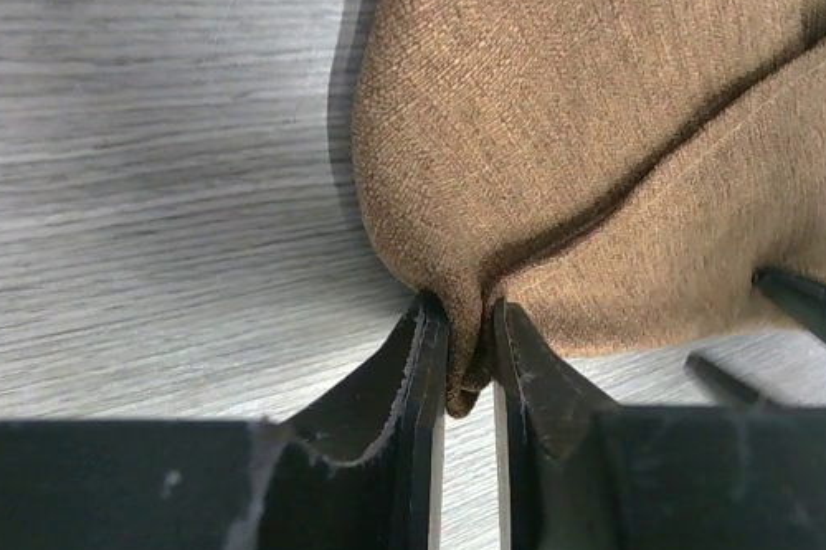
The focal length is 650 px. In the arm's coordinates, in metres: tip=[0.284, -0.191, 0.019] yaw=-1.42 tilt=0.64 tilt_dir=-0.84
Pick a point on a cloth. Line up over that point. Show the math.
Cloth: at (669, 63)
Going straight down, the gripper lands at: (467, 312)
Offset right in the image ≈ 0.058 m
Offset up in the image ≈ 0.049 m
Image right, in the arm's axes = (cos(yaw), sin(yaw)) = (cos(-1.42), sin(-1.42)) = (0.150, -0.989)
Image up, in the arm's axes = (-sin(yaw), cos(yaw)) = (0.989, 0.150)
Move = offset right × image right + offset up × image up = 0.058 × (0.150, -0.989) + 0.049 × (0.989, 0.150) = (0.057, -0.050) m
New position = tip + move = (0.284, -0.191) + (0.057, -0.050) = (0.341, -0.241) m
Distance to move = √(0.057² + (-0.050)²) = 0.076 m
Lined up before the move (within 0.02 m)? 0.076 ≥ 0.02, so no
